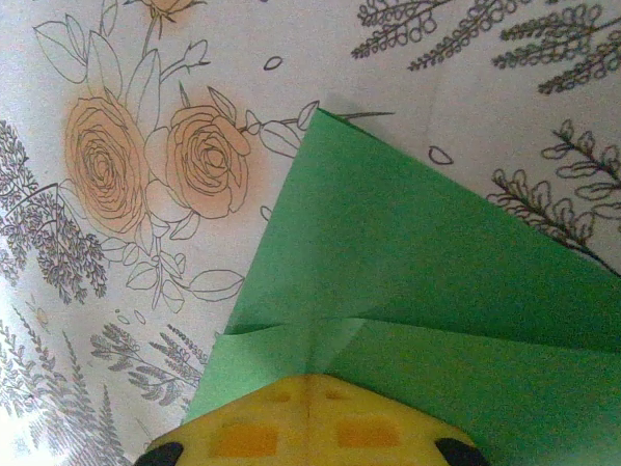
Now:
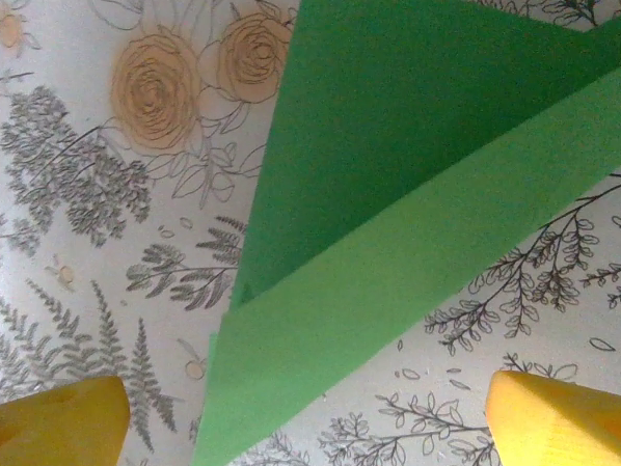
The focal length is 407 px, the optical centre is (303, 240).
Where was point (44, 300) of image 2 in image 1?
[27, 329]
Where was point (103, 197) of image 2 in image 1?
[65, 258]
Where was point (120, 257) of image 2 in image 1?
[84, 322]
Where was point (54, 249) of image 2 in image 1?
[30, 288]
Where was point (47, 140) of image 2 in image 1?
[14, 180]
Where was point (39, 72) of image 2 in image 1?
[0, 104]
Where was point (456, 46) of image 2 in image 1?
[467, 236]
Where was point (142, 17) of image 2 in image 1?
[88, 72]
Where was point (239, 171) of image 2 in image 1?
[188, 288]
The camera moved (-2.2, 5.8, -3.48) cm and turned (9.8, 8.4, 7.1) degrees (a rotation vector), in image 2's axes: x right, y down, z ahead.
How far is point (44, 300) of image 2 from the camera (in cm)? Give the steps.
Same point in image 1: (27, 329)
Lens distortion: small
Without the rotation = (27, 329) rotated by (-9.8, -8.4, -7.1) degrees = (-73, 468)
Parallax in y = 468 - 300 = 168 px
Pixels from centre = 468 - 240 = 228 px
Depth = (focal length × move down - pixels from centre × move ahead) / parallax = (407 × 5.8 - 228 × (-3.48)) / 168 = (2360.6 - (-793.44)) / 168 = 3154.04 / 168 = 18.8 cm
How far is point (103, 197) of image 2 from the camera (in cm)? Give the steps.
Same point in image 1: (65, 258)
Lens distortion: small
Without the rotation = (65, 258) rotated by (-9.8, -8.4, -7.1) degrees = (-23, 373)
Parallax in y = 373 - 197 = 176 px
Pixels from centre = 373 - 240 = 133 px
Depth = (focal length × move down - pixels from centre × move ahead) / parallax = (407 × 5.8 - 133 × (-3.48)) / 176 = (2360.6 - (-462.84)) / 176 = 2823.44 / 176 = 16.0 cm
